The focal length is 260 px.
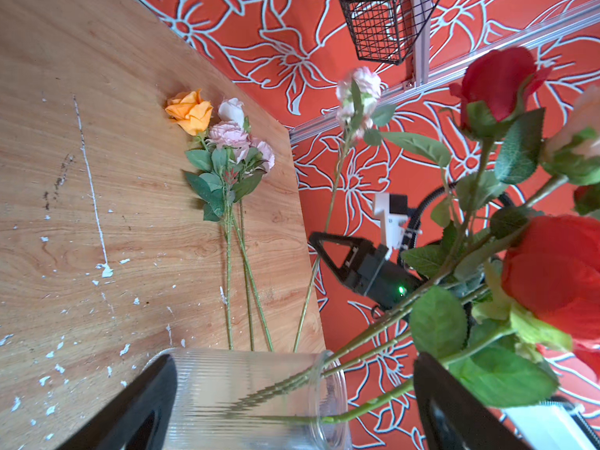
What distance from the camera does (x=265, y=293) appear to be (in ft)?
1.685

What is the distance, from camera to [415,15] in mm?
488

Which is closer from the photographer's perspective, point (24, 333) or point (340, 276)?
point (24, 333)

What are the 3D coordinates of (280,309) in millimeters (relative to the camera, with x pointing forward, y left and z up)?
(553, 42, -164)

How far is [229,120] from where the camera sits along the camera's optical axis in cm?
46.1

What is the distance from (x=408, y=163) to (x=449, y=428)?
0.735m

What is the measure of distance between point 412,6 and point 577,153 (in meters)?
0.461

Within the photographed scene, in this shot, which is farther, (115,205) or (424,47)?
(424,47)

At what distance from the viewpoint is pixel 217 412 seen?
0.764 feet

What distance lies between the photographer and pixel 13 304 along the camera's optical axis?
19.8 cm

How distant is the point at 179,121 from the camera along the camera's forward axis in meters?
0.376

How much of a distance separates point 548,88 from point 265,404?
2.762 ft

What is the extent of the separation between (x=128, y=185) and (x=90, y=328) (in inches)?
5.74

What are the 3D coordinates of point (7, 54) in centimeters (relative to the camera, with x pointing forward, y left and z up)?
(22.1, 26.1, 14.1)

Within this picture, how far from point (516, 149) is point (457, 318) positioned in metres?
0.117

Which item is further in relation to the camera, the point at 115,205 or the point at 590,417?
the point at 590,417

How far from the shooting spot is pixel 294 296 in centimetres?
62.4

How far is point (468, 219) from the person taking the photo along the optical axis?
19.1cm

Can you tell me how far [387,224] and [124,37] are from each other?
0.424 m

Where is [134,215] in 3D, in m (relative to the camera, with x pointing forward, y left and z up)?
(0.301, 0.194, 0.011)

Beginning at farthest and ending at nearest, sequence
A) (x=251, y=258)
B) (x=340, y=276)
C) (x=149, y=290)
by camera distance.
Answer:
(x=251, y=258) > (x=340, y=276) > (x=149, y=290)

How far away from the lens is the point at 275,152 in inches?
27.02

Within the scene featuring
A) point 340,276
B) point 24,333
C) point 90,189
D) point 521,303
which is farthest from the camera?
point 340,276
